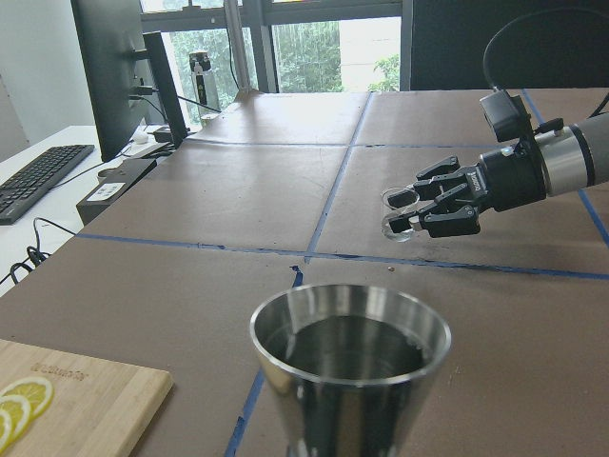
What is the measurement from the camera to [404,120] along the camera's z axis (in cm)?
106.0

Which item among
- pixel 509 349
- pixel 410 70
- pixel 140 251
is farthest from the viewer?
pixel 410 70

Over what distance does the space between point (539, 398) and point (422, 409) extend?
0.11 m

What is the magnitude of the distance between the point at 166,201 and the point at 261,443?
20.73 inches

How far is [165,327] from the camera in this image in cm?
53.2

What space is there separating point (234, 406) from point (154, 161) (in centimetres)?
77.4

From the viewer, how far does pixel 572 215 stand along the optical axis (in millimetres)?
655

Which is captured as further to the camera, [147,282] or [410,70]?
[410,70]

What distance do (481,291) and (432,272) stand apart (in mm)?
65

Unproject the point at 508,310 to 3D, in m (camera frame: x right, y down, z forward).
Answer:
(0.232, 0.091, 0.504)

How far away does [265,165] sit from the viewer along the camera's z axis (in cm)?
90.9

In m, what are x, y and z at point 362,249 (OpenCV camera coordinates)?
(0.081, 0.027, 0.629)

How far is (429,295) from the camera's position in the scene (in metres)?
0.54

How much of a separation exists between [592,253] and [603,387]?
0.22 m

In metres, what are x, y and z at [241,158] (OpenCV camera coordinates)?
(-0.137, -0.155, 0.949)

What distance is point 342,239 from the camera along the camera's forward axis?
2.154 ft

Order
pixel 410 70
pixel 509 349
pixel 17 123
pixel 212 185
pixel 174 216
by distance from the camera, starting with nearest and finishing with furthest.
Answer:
pixel 509 349 → pixel 174 216 → pixel 212 185 → pixel 410 70 → pixel 17 123

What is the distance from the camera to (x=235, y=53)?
1.30 metres

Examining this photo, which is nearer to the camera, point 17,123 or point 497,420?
point 497,420

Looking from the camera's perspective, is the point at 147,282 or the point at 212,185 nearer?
the point at 147,282

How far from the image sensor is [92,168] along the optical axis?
1.24 metres

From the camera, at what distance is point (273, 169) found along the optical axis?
2.896ft

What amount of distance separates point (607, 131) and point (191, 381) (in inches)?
20.22
